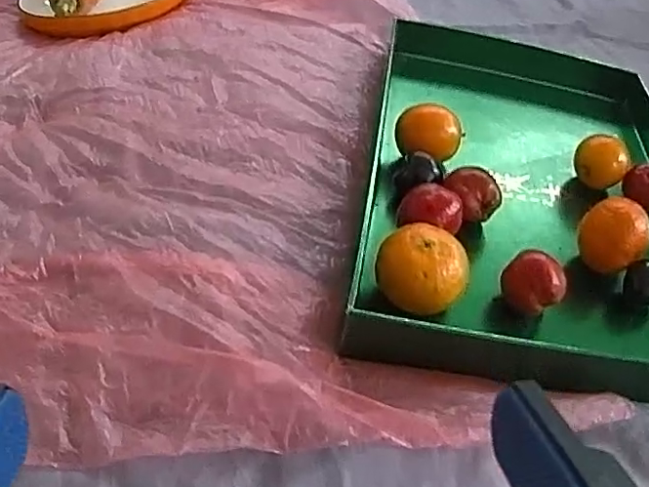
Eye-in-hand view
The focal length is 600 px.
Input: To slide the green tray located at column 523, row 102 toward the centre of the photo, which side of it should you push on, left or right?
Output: Right.
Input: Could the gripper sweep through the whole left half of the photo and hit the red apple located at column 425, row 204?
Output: No.
